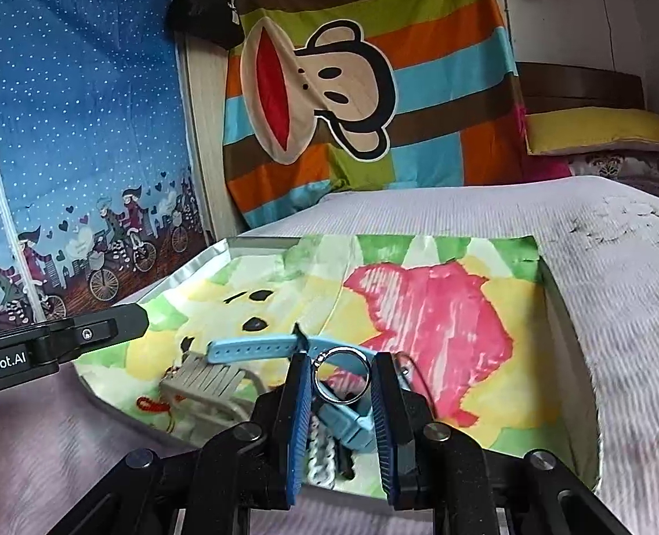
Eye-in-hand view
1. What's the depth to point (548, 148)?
36.6 in.
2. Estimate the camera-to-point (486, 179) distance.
47.8 in.
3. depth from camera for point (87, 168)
30.8 in.
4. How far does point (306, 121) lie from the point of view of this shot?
51.7 in.
